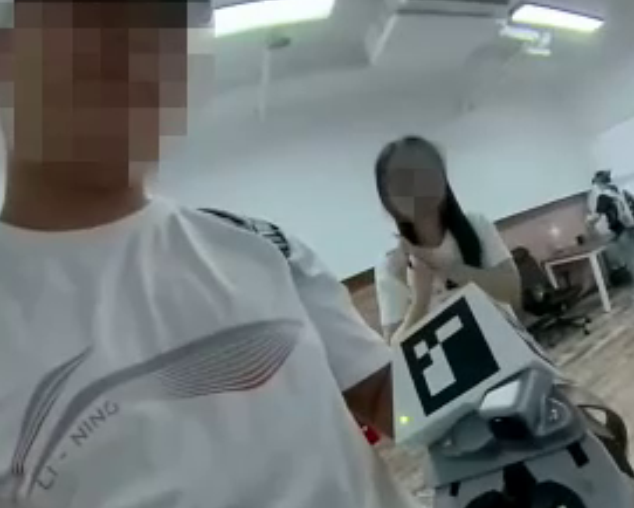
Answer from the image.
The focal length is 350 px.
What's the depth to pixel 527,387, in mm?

roughly 127 millimeters

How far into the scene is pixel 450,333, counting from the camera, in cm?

roughly 18.4 centimeters

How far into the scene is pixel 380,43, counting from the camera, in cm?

roughly 258.8 centimeters

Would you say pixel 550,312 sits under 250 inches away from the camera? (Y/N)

Y

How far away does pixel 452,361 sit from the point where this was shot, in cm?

roughly 17.4 centimeters

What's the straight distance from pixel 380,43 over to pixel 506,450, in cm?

roughly 297.7 centimeters

